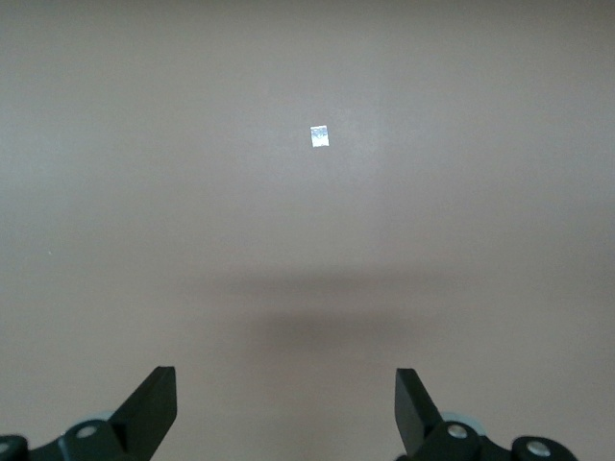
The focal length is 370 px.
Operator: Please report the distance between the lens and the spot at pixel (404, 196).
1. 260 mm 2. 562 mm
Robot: 2
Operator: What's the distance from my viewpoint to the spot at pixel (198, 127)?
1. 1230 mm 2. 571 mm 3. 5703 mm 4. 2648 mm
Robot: 2
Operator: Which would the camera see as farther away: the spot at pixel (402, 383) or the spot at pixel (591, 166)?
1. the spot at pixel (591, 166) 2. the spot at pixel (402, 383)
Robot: 1
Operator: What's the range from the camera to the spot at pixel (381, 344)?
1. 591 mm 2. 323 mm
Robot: 1
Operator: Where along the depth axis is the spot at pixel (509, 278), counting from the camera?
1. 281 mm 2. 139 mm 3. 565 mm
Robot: 3
